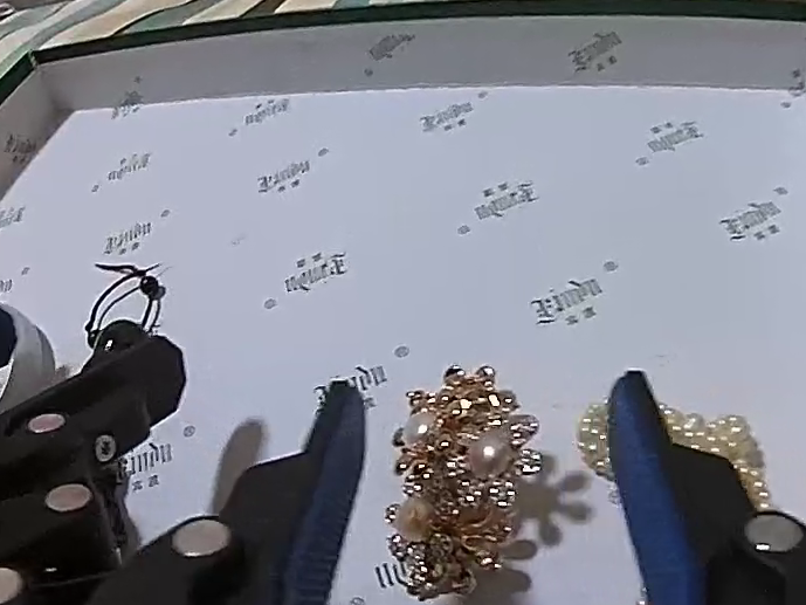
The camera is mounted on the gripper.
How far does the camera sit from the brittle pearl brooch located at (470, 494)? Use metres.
0.139
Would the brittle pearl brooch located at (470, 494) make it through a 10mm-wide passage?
no
